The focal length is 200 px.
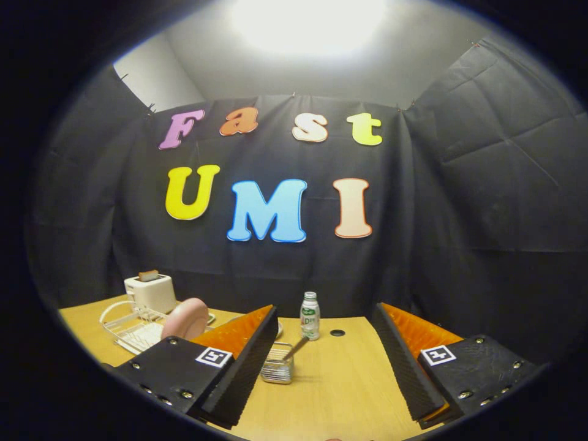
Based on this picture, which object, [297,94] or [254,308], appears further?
[297,94]

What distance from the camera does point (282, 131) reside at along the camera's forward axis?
3.123 feet

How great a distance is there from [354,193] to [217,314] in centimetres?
85.2

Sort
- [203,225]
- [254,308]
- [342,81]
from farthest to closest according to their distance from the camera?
[342,81] → [203,225] → [254,308]

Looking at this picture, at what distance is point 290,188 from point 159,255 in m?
0.751

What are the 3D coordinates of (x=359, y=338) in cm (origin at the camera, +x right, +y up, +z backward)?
(19.0, -42.7, -50.4)

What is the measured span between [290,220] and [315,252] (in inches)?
7.30

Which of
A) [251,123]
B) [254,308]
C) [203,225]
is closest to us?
[254,308]

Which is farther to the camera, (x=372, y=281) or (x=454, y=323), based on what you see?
(x=372, y=281)

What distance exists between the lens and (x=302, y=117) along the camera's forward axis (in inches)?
38.36

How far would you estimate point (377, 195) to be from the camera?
843mm

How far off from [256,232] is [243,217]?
0.099 meters

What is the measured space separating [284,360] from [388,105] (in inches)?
60.97

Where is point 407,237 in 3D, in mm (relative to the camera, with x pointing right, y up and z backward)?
(492, -86, -779)

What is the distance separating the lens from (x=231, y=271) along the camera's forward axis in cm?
81.6

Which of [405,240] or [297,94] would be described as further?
[297,94]

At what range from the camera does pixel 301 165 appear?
0.897 meters

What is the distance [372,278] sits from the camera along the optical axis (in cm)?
77.8

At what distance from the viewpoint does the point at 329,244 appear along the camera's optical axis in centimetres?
81.5

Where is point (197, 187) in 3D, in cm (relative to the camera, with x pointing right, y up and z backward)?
(-47.7, 18.3, -89.4)

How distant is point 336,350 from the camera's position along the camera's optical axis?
44.2 centimetres

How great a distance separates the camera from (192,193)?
0.888 metres

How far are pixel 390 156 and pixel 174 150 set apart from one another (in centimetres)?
117.7
